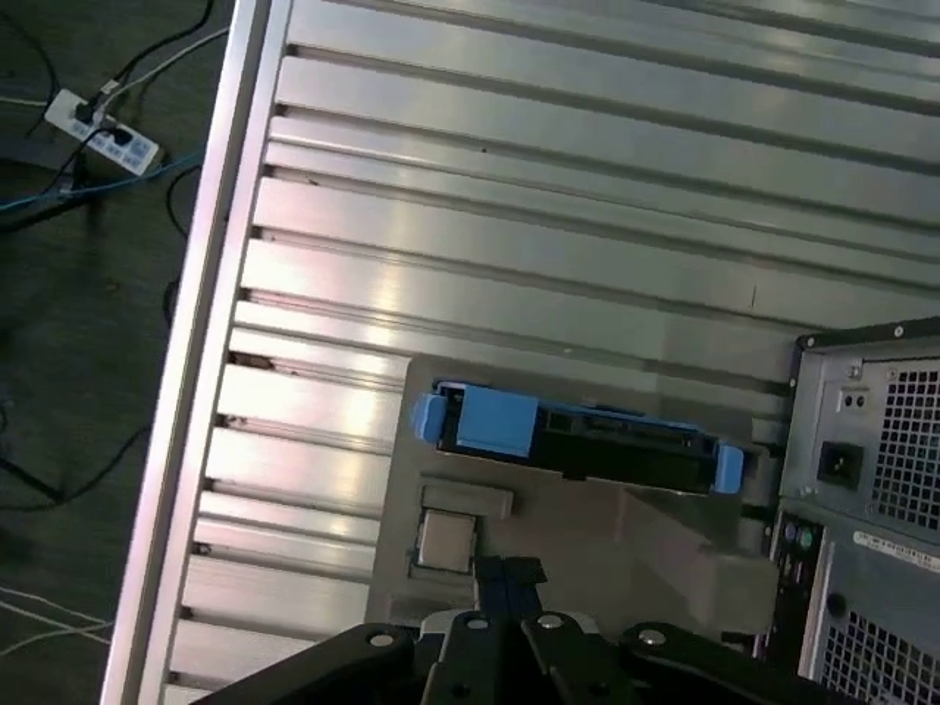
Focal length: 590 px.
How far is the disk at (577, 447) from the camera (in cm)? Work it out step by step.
Real size: about 2.6 cm
Edge pixels: (572, 478), (585, 407)
Apparent size = sqrt((585 - 572)^2 + (478 - 407)^2) = 72 px
Depth = focal length * real size / apparent size = 590 * 2.6 / 72 = 21.3 cm
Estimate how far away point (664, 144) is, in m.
0.37
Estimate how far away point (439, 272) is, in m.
0.37
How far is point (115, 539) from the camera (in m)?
1.17
